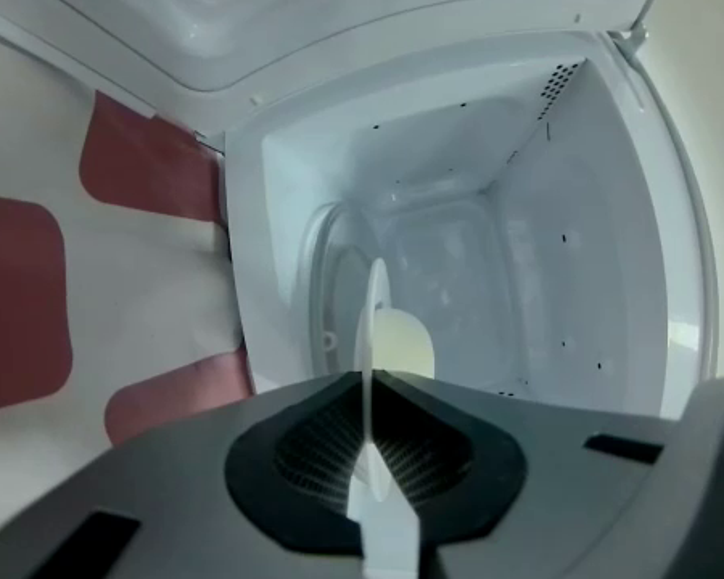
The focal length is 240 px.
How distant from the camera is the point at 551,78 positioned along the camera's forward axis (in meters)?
0.076

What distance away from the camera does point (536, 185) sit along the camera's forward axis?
177 mm

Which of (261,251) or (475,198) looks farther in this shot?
(475,198)

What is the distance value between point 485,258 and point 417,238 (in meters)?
0.098

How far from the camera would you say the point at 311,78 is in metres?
0.078

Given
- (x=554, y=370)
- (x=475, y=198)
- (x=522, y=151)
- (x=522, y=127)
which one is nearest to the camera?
(x=522, y=127)

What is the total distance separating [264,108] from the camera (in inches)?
3.59

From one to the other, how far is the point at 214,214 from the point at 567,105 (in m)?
0.221

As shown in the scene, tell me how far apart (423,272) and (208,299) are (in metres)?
0.280

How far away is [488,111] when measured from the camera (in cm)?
12.1

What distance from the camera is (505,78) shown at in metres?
0.081

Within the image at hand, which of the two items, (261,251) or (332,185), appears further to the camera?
(332,185)

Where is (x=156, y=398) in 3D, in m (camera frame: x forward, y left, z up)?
(0.085, 0.088, -0.051)

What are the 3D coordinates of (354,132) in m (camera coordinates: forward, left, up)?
(0.126, 0.004, 0.093)

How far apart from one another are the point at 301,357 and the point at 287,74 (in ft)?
0.418

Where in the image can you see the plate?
(367, 317)

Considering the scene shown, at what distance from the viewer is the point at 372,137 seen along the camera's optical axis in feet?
0.489

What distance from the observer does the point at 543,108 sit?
0.343ft
